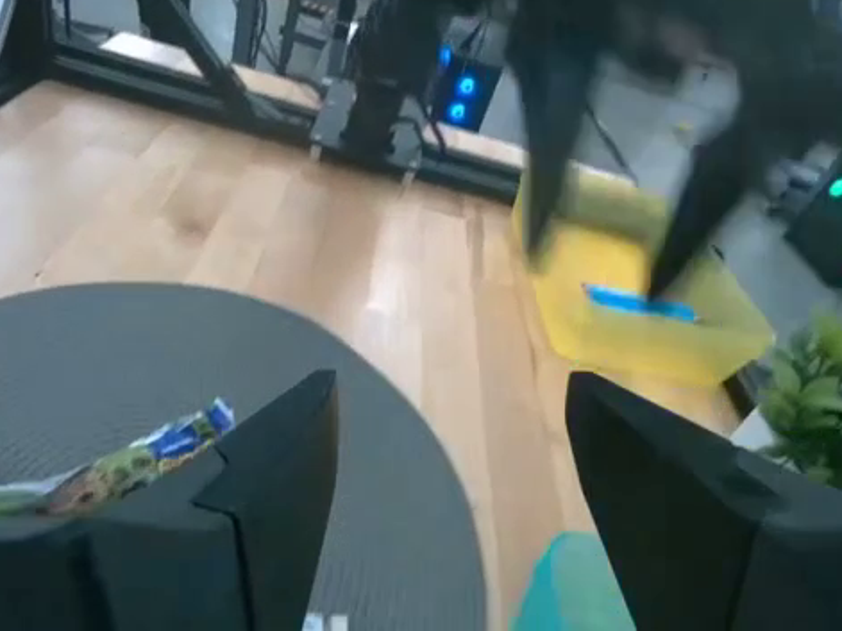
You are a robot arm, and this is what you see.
which way to nudge the arm for the yellow tray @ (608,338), left or right
Tell me briefly.
Answer: Right, that's it.
I need the approach-axis distance from the fingertips to the yellow tray. Give it in centimeters. Tell me briefly.
Answer: 33.3 centimetres or so.
